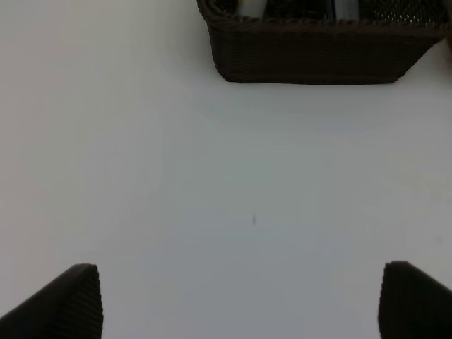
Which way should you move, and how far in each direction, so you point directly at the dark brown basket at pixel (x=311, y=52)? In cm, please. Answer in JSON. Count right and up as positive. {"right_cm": 8.9, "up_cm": 1.1}
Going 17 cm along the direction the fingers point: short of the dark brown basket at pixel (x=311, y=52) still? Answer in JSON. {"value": true}
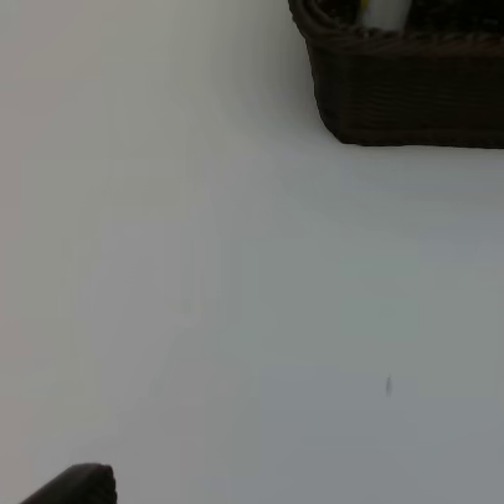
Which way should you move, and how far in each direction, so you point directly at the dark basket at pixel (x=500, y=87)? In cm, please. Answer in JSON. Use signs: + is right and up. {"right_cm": 9.6, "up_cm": 1.4}
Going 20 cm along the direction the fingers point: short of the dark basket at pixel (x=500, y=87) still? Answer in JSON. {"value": true}
